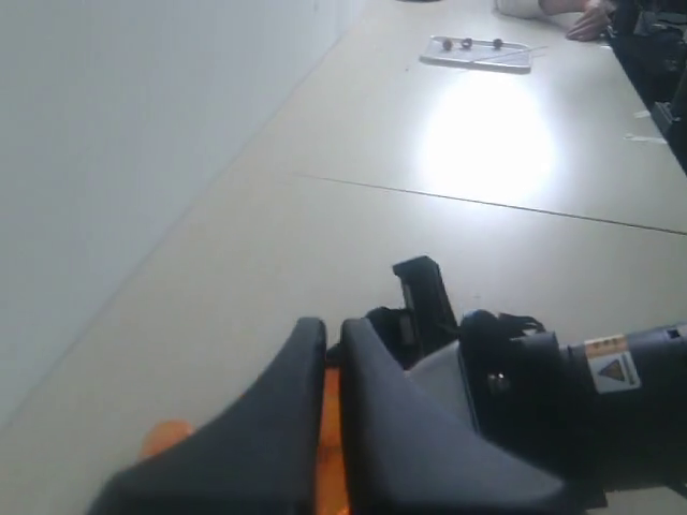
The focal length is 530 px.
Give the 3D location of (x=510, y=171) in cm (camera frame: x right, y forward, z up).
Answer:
(25.6, 80.3, 9.6)

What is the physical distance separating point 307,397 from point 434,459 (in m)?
0.024

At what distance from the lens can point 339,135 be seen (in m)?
0.893

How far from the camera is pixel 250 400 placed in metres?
0.079

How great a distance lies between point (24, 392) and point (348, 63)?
95.7 centimetres

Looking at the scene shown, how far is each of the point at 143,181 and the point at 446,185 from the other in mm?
411

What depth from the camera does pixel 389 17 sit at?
1.554 m

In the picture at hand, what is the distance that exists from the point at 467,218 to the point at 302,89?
1.711 feet

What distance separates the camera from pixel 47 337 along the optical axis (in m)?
0.494

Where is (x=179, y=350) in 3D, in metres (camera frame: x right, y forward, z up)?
(-0.153, 0.504, -0.110)

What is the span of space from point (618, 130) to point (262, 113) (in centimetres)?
62.4

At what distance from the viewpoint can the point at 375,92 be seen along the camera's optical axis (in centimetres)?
105.9

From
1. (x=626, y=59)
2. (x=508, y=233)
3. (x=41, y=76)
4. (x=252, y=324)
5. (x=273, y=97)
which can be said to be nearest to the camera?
(x=41, y=76)

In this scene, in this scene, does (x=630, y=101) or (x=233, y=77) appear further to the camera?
(x=630, y=101)

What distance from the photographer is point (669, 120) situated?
3.238 feet

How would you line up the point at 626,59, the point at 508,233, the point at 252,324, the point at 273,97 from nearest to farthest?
the point at 252,324, the point at 508,233, the point at 273,97, the point at 626,59

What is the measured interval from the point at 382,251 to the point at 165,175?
0.279 m

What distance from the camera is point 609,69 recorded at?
121.3cm

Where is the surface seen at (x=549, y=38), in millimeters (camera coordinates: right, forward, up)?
(547, 1405, 517)

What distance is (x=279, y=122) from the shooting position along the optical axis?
93.3 centimetres

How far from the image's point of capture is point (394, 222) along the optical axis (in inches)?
26.95

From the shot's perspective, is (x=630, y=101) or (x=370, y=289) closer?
(x=370, y=289)

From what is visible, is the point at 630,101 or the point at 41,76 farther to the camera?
the point at 630,101
